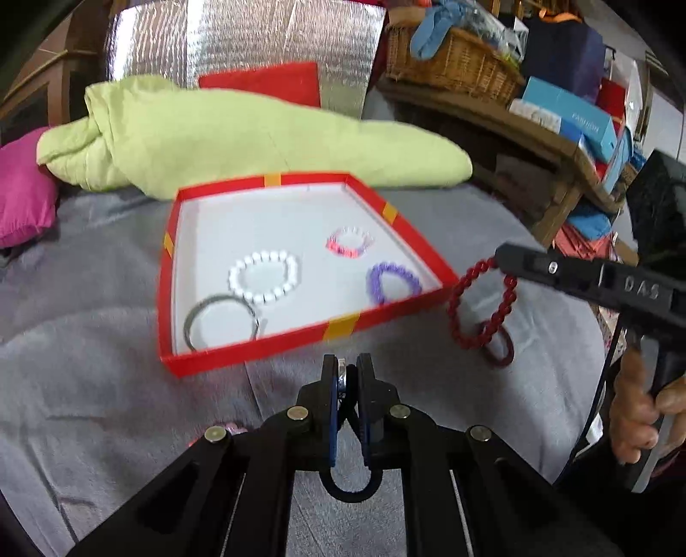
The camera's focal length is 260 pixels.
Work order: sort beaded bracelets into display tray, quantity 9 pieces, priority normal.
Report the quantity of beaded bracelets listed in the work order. The work order lists 9 pieces.
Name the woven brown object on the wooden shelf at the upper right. A wicker basket
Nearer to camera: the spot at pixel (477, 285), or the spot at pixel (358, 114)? The spot at pixel (477, 285).
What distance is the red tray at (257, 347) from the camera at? 17.4cm.
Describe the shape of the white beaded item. A round ring
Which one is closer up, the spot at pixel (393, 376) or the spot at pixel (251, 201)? The spot at pixel (393, 376).
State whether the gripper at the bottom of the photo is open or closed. Closed
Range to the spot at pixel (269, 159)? 35.6cm.
